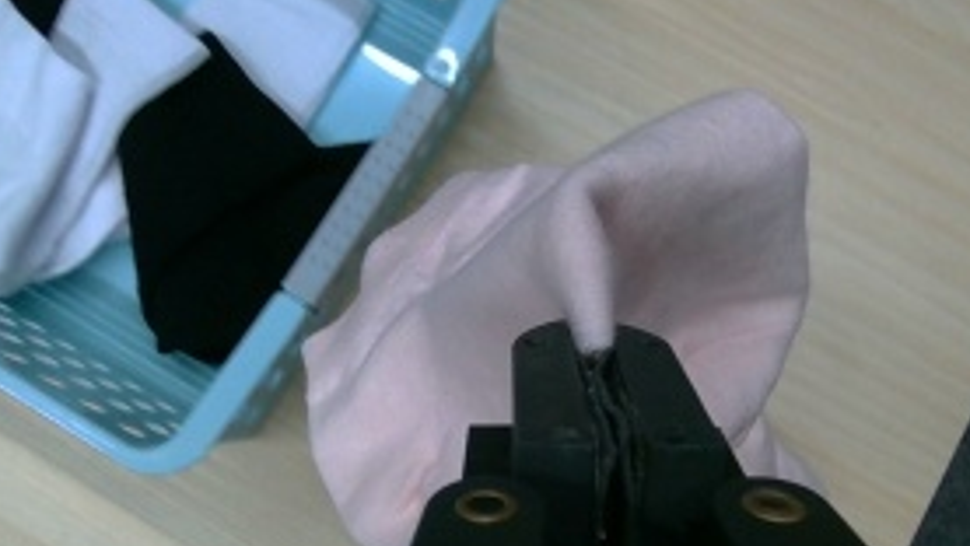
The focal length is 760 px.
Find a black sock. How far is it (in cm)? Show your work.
Position in the image: (232, 176)
Edge pixels: (141, 292), (274, 107)
Span in pixels = √((274 - 141)² + (292 - 107)²) = 228 px
True span ≈ 8.8 cm
Depth = focal length × true span / span in pixels = 760 × 8.8 / 228 = 29.3 cm
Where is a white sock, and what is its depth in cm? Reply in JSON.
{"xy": [285, 15], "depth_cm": 31.8}
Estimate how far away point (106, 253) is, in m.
0.307
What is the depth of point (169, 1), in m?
0.325
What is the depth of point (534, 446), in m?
0.078
